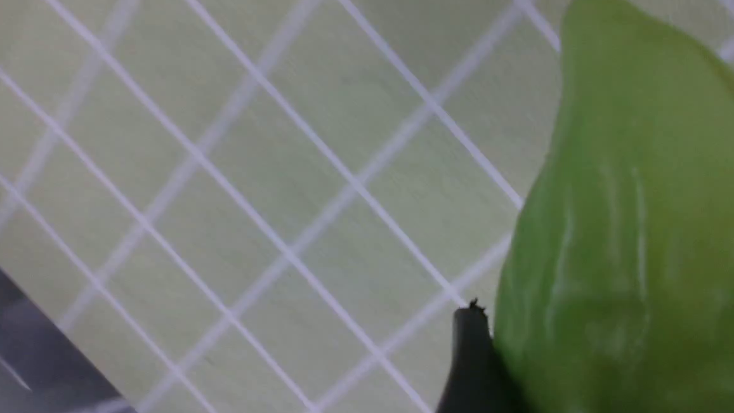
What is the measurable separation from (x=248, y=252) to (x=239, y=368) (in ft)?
0.173

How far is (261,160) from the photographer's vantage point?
21.3 cm

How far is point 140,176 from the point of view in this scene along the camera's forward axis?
22.9 centimetres

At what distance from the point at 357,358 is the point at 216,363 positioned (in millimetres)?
63

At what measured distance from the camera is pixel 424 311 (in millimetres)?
212

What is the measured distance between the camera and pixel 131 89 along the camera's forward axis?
0.719ft

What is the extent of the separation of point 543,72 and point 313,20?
3.02 inches

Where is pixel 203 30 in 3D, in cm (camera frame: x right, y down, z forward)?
(-5.7, -6.1, 20.4)

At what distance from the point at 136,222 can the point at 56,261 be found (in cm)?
4.7

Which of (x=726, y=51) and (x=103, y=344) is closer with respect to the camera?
(x=726, y=51)

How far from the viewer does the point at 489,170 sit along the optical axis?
0.191m

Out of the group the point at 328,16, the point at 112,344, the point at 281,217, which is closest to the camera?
the point at 328,16

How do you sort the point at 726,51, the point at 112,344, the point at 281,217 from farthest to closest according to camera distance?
the point at 112,344 > the point at 281,217 > the point at 726,51

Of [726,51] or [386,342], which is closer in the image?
[726,51]

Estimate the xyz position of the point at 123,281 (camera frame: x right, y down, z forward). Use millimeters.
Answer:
(-103, 32, 247)

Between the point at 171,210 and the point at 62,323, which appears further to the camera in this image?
the point at 62,323

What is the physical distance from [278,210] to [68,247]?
10.0 cm

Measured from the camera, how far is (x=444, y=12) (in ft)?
0.591

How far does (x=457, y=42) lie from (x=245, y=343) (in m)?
0.144

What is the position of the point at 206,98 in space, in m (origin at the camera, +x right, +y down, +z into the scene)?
(-0.058, -0.039, 0.212)

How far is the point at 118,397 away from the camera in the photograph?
0.265 m

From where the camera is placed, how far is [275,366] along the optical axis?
236 millimetres

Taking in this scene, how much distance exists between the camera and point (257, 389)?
242mm
